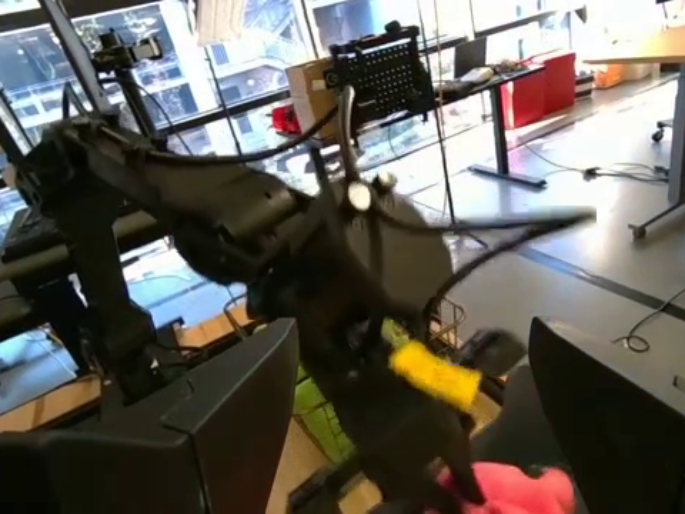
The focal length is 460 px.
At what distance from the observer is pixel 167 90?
3384mm

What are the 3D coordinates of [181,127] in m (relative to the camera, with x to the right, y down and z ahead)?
(-1.163, -0.942, 3.472)

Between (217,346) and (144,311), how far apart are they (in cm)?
15.4

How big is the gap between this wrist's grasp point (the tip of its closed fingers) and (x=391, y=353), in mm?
153

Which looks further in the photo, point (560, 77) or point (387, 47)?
point (560, 77)

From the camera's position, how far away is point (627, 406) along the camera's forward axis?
6.8 cm

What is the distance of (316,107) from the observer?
94.67 inches

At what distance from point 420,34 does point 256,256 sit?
245.4 centimetres

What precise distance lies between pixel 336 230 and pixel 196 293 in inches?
111.51

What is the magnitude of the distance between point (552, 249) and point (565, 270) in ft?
0.76

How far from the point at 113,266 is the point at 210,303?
229.0 cm

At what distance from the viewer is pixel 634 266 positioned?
6.902ft

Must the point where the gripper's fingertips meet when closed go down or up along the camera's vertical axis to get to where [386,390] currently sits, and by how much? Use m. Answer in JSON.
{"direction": "down", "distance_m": 0.059}

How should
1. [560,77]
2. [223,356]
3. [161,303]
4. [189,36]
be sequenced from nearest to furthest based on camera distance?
1. [223,356]
2. [161,303]
3. [189,36]
4. [560,77]

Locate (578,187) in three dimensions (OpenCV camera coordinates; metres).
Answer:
(1.572, -0.461, 2.970)

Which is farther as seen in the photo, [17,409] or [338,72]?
[338,72]

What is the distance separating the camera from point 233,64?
11.351 ft

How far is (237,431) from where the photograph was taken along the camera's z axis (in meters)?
0.07

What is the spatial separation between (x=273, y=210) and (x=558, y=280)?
2168mm

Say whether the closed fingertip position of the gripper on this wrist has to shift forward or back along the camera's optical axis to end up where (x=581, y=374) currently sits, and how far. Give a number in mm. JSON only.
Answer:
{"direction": "back", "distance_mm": 27}

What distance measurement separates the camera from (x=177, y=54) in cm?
334.3

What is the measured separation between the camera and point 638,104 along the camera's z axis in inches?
158.30

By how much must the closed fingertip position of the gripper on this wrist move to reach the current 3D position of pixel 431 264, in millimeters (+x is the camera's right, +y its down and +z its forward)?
(29, -14, 140)

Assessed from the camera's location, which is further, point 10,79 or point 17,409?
point 10,79

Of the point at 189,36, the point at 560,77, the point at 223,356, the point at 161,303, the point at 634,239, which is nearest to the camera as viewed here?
the point at 223,356

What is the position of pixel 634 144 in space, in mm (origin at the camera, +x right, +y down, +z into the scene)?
(2181, -839, 3293)

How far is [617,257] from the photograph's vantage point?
86.45 inches
